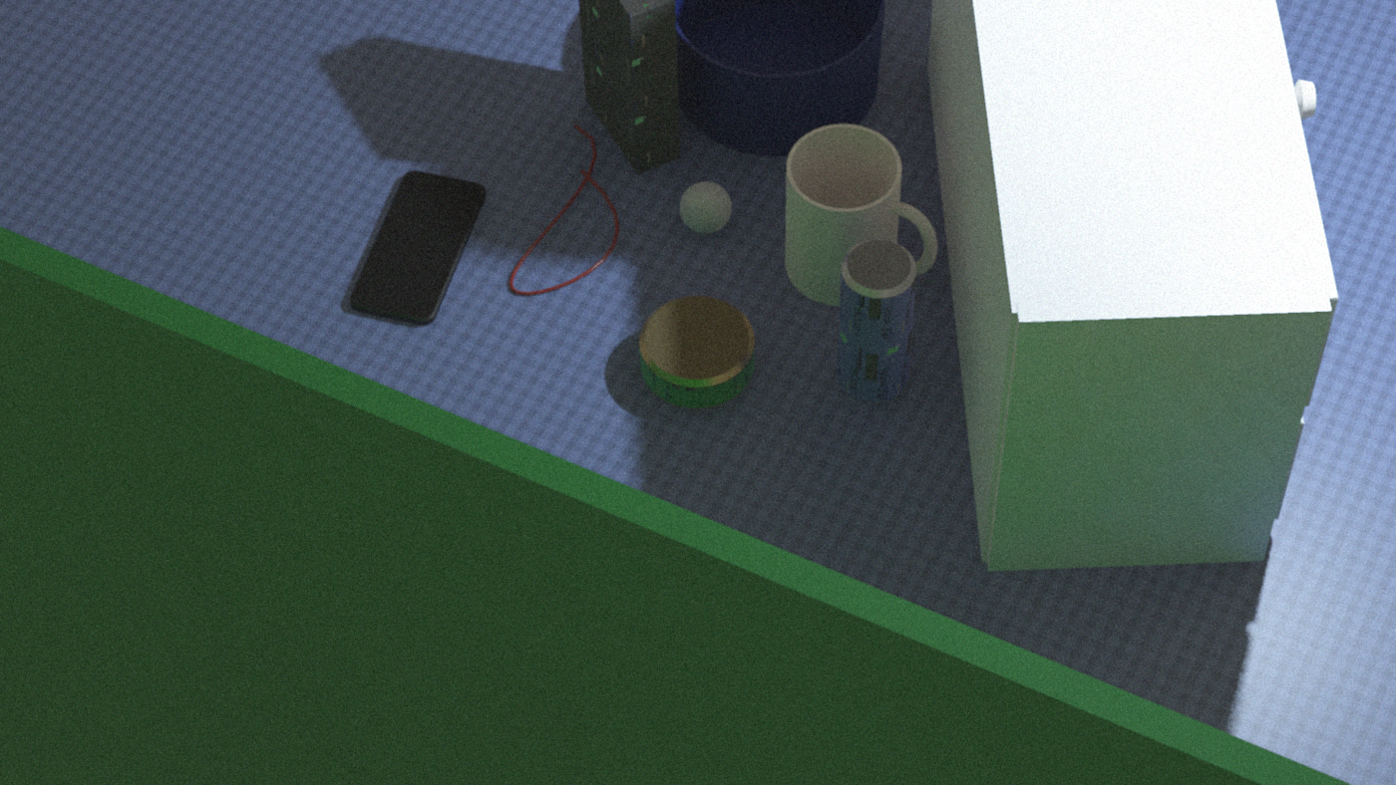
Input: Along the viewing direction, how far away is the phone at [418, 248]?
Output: 7 feet
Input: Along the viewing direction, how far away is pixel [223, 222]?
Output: 7 feet
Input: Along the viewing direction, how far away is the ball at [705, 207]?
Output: 7 feet
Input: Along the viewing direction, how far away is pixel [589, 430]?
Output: 7 feet
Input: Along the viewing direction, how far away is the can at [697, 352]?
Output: 7 feet
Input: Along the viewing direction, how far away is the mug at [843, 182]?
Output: 7 feet
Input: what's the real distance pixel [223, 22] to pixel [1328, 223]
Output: 3 feet
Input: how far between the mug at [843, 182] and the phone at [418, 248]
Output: 1 foot
